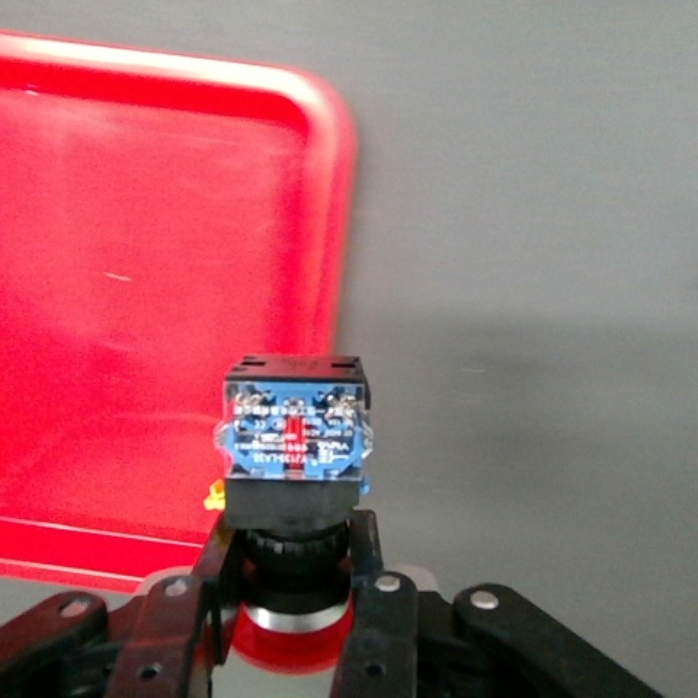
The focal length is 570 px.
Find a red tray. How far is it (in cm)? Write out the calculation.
Position in the image: (101, 221)
Edges: (48, 581), (114, 48)
Size in pixels = √((114 − 48)² + (581 − 48)²) = 537 px
Real size ≈ 33.4 cm
Depth = focal length × real size / size in pixels = 570 × 33.4 / 537 = 35.5 cm
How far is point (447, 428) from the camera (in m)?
0.36
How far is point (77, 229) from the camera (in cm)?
33.2
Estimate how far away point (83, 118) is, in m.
0.31
